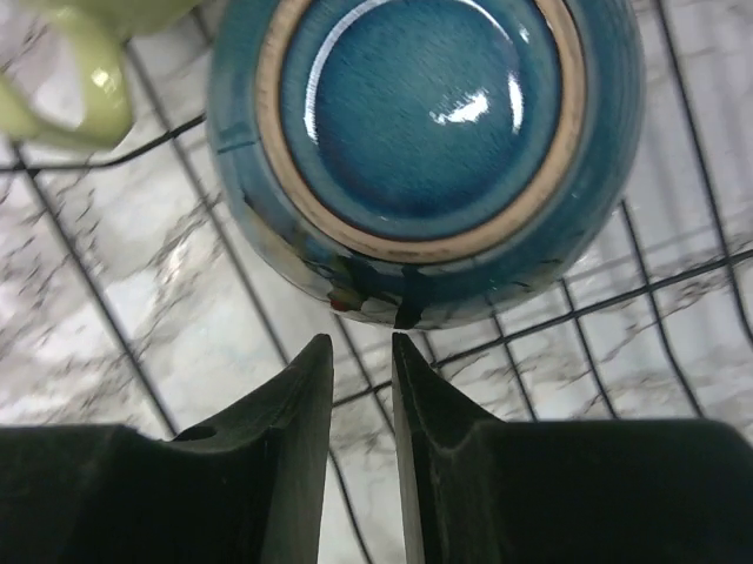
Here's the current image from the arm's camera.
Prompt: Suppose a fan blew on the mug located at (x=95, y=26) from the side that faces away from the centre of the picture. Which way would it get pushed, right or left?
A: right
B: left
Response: A

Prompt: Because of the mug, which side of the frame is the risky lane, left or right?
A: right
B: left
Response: B

